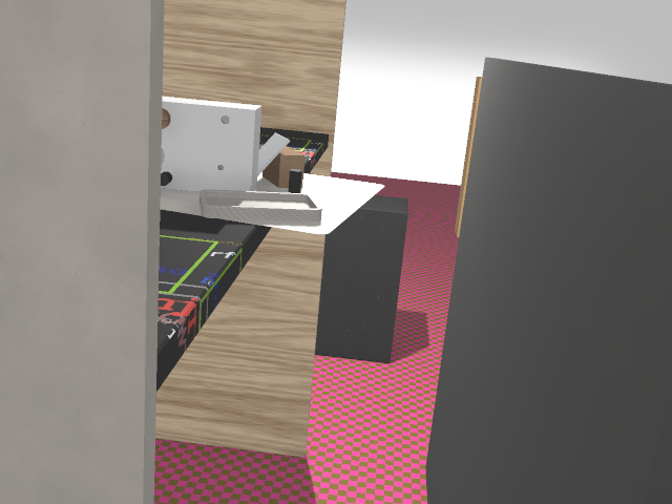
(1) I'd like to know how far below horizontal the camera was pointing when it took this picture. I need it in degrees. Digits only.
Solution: 17
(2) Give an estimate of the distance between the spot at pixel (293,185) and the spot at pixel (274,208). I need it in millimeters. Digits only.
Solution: 136
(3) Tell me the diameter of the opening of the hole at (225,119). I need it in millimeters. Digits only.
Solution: 10
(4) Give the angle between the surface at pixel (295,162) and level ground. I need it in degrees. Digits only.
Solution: 90
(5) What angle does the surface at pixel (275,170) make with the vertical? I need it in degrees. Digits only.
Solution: 1
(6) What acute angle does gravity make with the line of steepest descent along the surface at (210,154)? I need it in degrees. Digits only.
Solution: 0
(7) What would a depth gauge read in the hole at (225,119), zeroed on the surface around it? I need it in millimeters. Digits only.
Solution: 7
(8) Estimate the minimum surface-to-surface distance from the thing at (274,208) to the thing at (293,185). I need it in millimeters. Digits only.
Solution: 48
